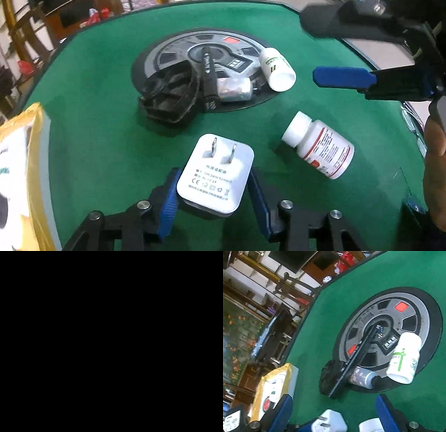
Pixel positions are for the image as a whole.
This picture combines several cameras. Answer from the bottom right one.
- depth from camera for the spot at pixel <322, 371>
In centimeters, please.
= 26.3
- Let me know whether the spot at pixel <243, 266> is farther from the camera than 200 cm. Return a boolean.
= true
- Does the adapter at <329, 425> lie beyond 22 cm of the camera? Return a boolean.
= false
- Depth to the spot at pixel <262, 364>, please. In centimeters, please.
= 158.6
